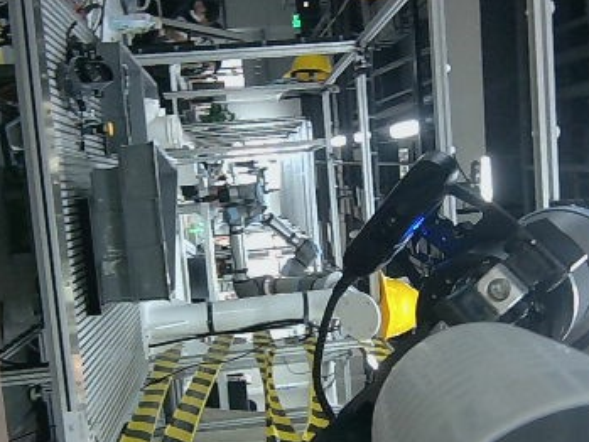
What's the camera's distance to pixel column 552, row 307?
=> ~33.3 centimeters
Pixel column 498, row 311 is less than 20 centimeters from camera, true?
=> No
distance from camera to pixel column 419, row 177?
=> ~43.4 centimeters
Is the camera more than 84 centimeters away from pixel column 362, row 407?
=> No
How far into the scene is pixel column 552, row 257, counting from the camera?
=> ~33.4 centimeters
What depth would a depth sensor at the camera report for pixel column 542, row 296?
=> ~33.1 centimeters
